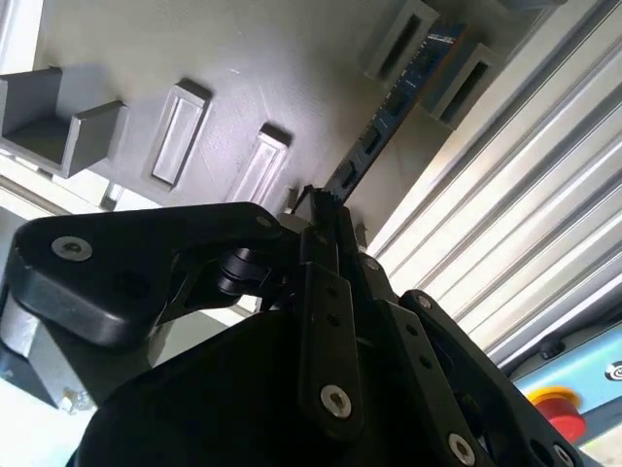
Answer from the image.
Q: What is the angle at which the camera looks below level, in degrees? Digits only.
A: 61
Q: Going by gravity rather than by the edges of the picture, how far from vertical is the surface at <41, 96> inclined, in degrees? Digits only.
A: 5
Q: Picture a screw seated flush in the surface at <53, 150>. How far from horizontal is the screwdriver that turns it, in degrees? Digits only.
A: 4
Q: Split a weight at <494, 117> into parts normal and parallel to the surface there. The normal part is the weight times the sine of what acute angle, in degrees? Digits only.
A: 90
